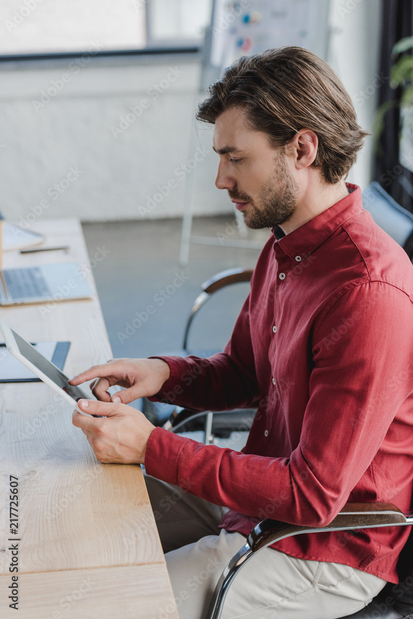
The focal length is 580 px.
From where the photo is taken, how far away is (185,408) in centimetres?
134

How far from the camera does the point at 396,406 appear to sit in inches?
34.4

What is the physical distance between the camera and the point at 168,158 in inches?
182

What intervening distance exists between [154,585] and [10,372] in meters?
0.66

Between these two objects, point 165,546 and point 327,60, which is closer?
point 165,546

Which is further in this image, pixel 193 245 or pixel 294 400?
pixel 193 245

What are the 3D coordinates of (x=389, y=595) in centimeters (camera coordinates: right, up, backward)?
(31, -49, -100)

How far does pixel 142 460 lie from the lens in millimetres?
932

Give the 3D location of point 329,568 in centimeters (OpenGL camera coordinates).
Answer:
(20, -43, -96)

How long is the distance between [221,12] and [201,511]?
10.8 ft

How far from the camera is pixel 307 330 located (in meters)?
0.94

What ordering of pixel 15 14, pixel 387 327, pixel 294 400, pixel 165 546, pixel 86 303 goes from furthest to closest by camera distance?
pixel 15 14 → pixel 86 303 → pixel 165 546 → pixel 294 400 → pixel 387 327

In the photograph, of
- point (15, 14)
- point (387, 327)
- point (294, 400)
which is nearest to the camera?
point (387, 327)

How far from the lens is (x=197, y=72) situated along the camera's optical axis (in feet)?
14.6

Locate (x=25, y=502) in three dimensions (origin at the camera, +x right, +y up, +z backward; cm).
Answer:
(-26, -28, -85)

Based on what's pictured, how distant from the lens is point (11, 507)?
84cm

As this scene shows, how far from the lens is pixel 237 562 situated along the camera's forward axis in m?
0.87

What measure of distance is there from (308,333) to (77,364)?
0.56 meters

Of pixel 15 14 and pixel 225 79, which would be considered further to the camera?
pixel 15 14

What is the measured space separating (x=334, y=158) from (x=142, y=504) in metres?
0.65

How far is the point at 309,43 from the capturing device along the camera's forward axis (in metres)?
3.39

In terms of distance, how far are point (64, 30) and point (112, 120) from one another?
745 mm

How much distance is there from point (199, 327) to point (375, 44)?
238cm
